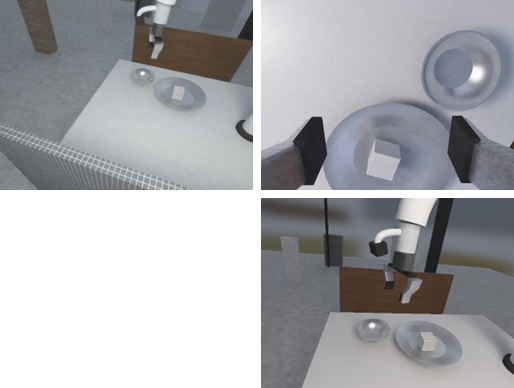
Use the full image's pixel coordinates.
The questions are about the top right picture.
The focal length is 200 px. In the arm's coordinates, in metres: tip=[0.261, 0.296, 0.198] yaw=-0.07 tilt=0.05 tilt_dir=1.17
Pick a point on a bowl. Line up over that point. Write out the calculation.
Bowl: pixel (461, 70)
Where the gripper would land: (384, 68)
Gap right in the image ≈ 0.119 m
Gap up in the image ≈ -0.005 m
Image right, in the arm's axes = (cos(yaw), sin(yaw)) = (cos(-0.07), sin(-0.07)) = (0.998, -0.070)
Image up, in the arm's axes = (-sin(yaw), cos(yaw)) = (0.070, 0.998)
Move = gap right × image right + gap up × image up = 0.119 × (0.998, -0.070) + (-0.005) × (0.070, 0.998) = (0.118, -0.013) m
Goal = tip + move = (0.261, 0.296) + (0.118, -0.013) = (0.379, 0.283) m
Length of the move = √(0.118² + (-0.013)²) = 0.119 m
Lined up before moving (within 0.02 m)? 0.119 ≥ 0.02, so no
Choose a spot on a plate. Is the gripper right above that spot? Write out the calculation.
Plate: pixel (414, 167)
Where the gripper would land: (384, 68)
Gap right in the image ≈ 0.053 m
Gap up in the image ≈ -0.180 m
Image right, in the arm's axes = (cos(yaw), sin(yaw)) = (cos(-0.07), sin(-0.07)) = (0.998, -0.070)
Image up, in the arm's axes = (-sin(yaw), cos(yaw)) = (0.070, 0.998)
Move = gap right × image right + gap up × image up = 0.053 × (0.998, -0.070) + (-0.180) × (0.070, 0.998) = (0.040, -0.183) m
Goal = tip + move = (0.261, 0.296) + (0.040, -0.183) = (0.301, 0.113) m
Length of the move = √(0.040² + (-0.183)²) = 0.187 m
Lined up (within 0.02 m)? 0.187 ≥ 0.02, so no
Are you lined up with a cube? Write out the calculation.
Cube: pixel (384, 159)
Where the gripper would land: (384, 68)
Gap right in the image ≈ -0.003 m
Gap up in the image ≈ -0.132 m
Image right, in the arm's axes = (cos(yaw), sin(yaw)) = (cos(-0.07), sin(-0.07)) = (0.998, -0.070)
Image up, in the arm's axes = (-sin(yaw), cos(yaw)) = (0.070, 0.998)
Move = gap right × image right + gap up × image up = -0.003 × (0.998, -0.070) + (-0.132) × (0.070, 0.998) = (-0.012, -0.132) m
Goal = tip + move = (0.261, 0.296) + (-0.012, -0.132) = (0.249, 0.164) m
Length of the move = √((-0.012)² + (-0.132)²) = 0.133 m
Lined up (within 0.02 m)? 0.133 ≥ 0.02, so no
